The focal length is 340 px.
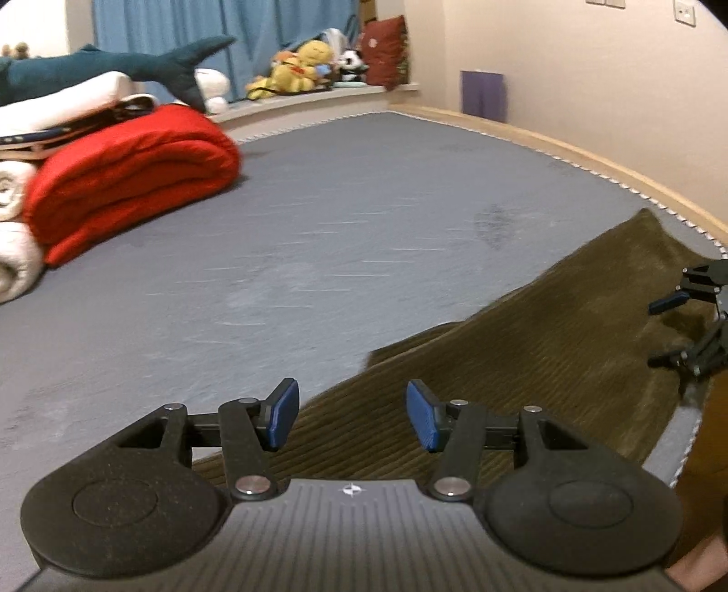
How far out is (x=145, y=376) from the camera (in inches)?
13.38

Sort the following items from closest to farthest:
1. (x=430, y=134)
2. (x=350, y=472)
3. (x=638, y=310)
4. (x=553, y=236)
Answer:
(x=350, y=472) < (x=638, y=310) < (x=553, y=236) < (x=430, y=134)

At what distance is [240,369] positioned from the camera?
1.128 ft

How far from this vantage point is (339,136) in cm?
110.2

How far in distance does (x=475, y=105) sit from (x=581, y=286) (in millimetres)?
1252

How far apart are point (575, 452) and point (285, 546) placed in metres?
0.07

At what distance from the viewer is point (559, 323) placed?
314 mm

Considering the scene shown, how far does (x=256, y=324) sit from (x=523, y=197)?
57.5 centimetres

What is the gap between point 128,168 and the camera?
0.59m

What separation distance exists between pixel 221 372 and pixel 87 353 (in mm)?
248

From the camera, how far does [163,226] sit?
0.67 meters

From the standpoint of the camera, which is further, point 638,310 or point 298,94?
point 298,94

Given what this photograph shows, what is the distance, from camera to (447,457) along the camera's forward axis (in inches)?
2.77

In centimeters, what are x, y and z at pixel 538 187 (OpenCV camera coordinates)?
(41.5, -26.6, 67.0)

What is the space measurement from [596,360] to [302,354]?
0.31m

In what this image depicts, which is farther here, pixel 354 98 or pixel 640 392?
pixel 354 98

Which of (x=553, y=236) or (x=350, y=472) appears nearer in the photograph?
(x=350, y=472)

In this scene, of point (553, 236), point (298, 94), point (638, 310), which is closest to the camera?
point (638, 310)

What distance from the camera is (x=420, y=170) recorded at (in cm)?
75.9

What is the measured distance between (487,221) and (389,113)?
1.16 m

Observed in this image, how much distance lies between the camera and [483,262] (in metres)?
0.46

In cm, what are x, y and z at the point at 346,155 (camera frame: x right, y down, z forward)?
(-3.1, -42.1, 90.0)

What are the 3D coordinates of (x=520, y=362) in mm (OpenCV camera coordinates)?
(147, 53, 280)
